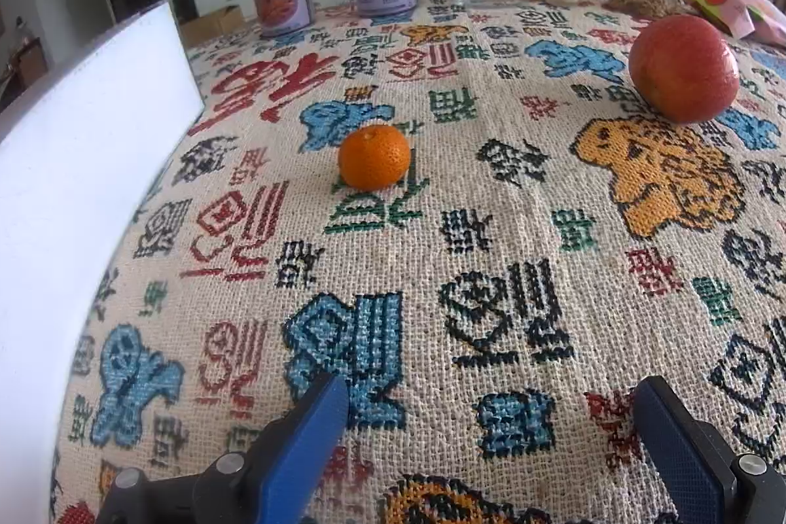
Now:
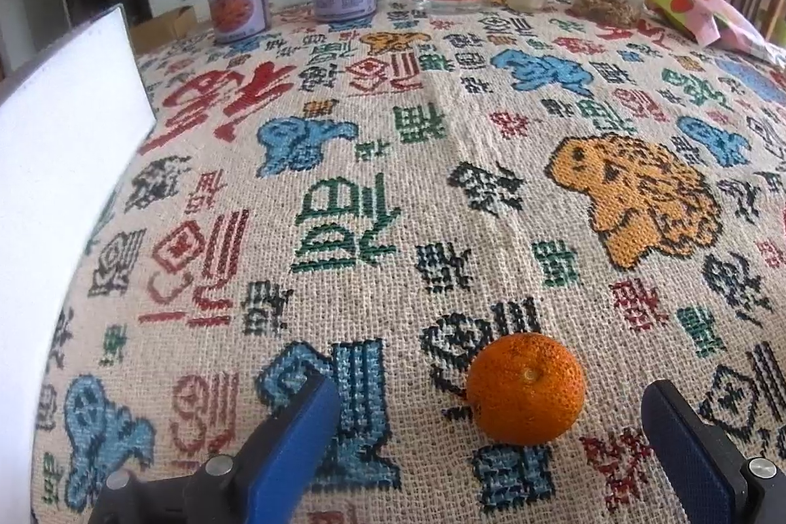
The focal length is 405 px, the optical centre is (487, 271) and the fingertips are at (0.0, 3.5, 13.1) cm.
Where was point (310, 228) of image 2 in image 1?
[345, 196]
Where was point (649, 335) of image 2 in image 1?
[662, 300]
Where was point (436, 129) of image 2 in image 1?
[468, 111]
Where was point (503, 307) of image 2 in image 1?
[519, 267]
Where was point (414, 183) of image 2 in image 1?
[444, 157]
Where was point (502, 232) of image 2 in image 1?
[523, 200]
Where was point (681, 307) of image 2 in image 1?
[697, 276]
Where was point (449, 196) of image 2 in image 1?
[476, 169]
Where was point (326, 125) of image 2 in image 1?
[365, 108]
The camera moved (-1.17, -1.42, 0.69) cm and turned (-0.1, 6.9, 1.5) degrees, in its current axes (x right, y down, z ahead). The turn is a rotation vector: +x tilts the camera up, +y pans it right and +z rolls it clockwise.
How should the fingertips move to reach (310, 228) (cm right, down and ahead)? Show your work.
Same point in image 1: (345, 196)
Lens distortion: small
Without the rotation = (345, 196) rotated by (0.1, -6.9, -1.5) degrees = (285, 196)
Disparity in y = 196 - 228 = -32 px
Pixels from centre = 196 - 271 = -75 px
Depth = (focal length * move down - pixels from centre * move ahead) / disparity = (405 * (-1.42) - (-75) * 0.69) / (-32) = (-575.1 - (-51.75)) / (-32) = -523.35 / (-32) = 16.4 cm
Right of the camera: about -7.7 cm
Down from the camera: about -1.9 cm
From the fingertips = (right, down, depth) - fingertips = (-7.7, -1.9, 16.4) - (0.0, 3.5, 13.1) = (-7.7, -5.4, 3.3) cm
Between the fingers? no
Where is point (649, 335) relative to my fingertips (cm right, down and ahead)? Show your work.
Same point in image 1: (662, 300)
Lens distortion: small
Without the rotation = (662, 300) rotated by (0.1, -6.9, -1.5) degrees = (607, 294)
Disparity in x = 607 - 649 = -42 px
Pixels from centre = 607 - 487 = 120 px
Depth = (focal length * move right - pixels from centre * move ahead) / disparity = (405 * (-1.17) - 120 * 0.69) / (-42) = (-473.85 - 82.8) / (-42) = -556.65 / (-42) = 13.3 cm
Right of the camera: about 5.7 cm
Down from the camera: about 2.2 cm
From the fingertips = (right, down, depth) - fingertips = (5.7, 2.2, 13.3) - (0.0, 3.5, 13.1) = (5.7, -1.3, 0.2) cm
Between the fingers? no
